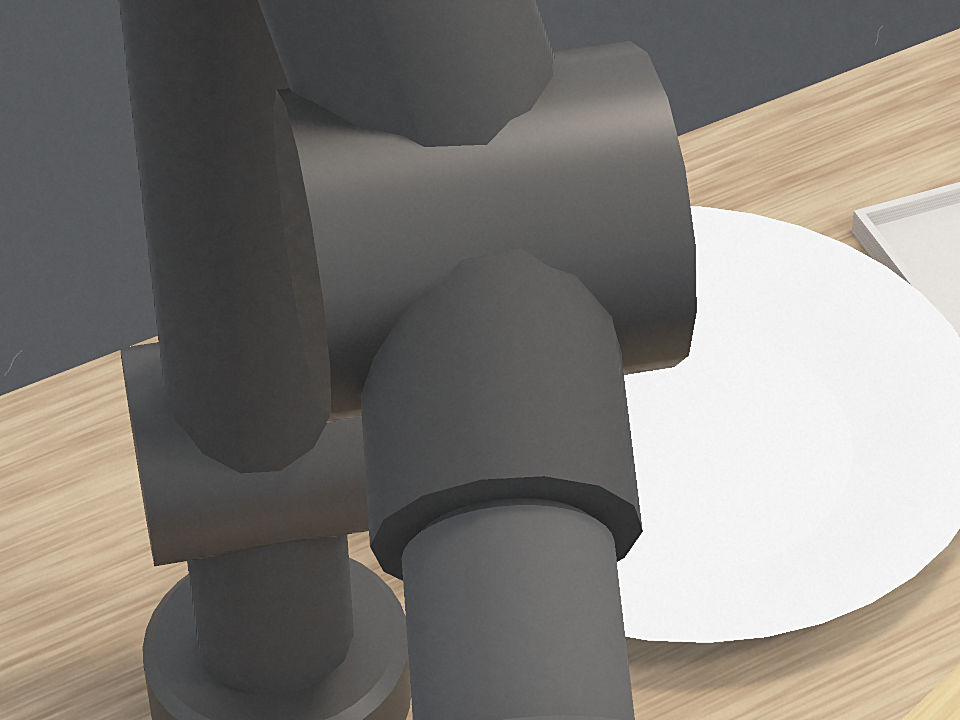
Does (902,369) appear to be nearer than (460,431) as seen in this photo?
No

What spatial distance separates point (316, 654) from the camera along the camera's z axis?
827mm

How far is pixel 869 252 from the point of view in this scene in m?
1.040

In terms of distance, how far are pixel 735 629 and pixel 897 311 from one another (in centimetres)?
17.8

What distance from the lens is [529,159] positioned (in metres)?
0.494

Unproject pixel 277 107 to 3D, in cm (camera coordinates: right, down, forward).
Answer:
(-4.1, -5.1, 52.0)

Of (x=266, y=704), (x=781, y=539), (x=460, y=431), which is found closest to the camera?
(x=460, y=431)

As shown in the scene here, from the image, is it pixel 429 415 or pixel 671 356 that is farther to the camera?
pixel 671 356

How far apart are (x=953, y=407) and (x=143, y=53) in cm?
43.4

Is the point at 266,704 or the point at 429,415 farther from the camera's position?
the point at 266,704

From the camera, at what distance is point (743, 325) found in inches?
39.51

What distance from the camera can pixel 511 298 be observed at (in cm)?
48.6

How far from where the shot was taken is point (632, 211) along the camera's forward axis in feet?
1.623

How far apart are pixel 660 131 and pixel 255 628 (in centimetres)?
35.5

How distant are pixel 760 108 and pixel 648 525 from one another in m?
0.256

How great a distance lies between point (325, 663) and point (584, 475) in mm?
377

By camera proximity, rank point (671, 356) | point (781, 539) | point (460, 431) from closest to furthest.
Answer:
point (460, 431) < point (671, 356) < point (781, 539)

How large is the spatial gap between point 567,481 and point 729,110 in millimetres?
1678

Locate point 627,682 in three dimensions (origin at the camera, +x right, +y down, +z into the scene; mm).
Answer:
(27, 59, 467)

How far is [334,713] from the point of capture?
32.60 inches

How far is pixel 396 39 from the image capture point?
19.19 inches

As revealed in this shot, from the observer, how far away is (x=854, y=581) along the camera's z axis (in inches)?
35.01

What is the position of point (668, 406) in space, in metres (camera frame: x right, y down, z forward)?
(0.072, 0.018, 0.973)
